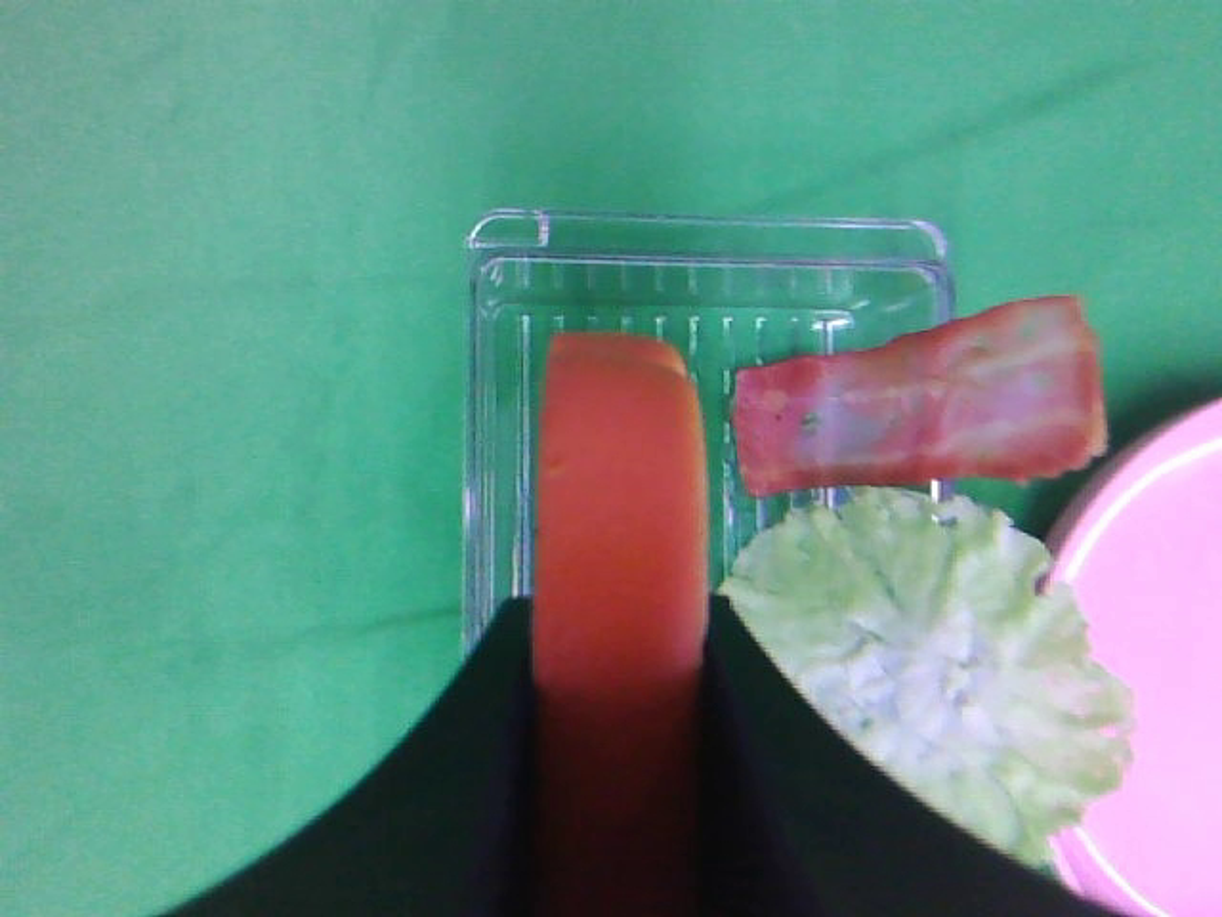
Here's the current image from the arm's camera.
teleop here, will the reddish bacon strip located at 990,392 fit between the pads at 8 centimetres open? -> Yep
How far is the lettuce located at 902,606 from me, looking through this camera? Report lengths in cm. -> 26.5 centimetres
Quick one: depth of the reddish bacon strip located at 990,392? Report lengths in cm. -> 24.0 centimetres
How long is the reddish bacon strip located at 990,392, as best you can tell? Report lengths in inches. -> 4.2 inches
